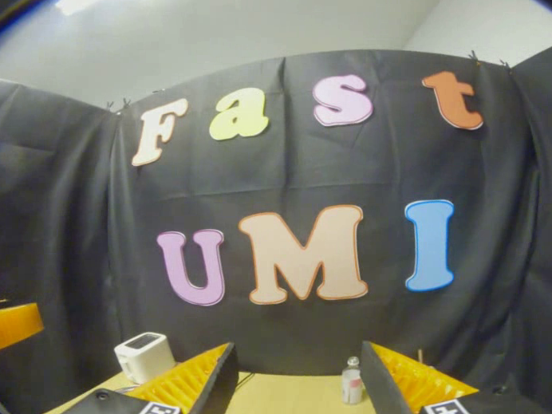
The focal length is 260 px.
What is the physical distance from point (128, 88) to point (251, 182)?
64.7 cm

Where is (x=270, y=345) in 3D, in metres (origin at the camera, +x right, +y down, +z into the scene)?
(-0.028, 0.489, 0.691)

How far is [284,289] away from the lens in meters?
0.685

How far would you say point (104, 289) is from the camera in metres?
0.793

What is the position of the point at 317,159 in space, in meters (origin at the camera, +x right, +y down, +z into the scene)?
(0.111, -0.149, 0.678)

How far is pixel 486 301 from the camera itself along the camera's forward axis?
1.764ft

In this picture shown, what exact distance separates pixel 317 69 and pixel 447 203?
1.949 ft

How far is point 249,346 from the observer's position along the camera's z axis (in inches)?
27.96

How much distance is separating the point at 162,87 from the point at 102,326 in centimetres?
108.8

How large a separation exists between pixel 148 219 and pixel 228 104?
0.491 m

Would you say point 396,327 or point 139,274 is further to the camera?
point 139,274

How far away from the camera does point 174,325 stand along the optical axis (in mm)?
798

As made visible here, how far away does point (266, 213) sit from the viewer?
0.706 m

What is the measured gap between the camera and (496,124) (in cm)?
54.3

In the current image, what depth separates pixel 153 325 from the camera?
2.677 feet

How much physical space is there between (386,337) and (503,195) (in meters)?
0.600

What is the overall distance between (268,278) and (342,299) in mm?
220

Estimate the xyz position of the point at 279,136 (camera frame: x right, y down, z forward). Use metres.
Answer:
(0.007, -0.230, 0.702)

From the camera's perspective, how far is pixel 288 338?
0.677 metres
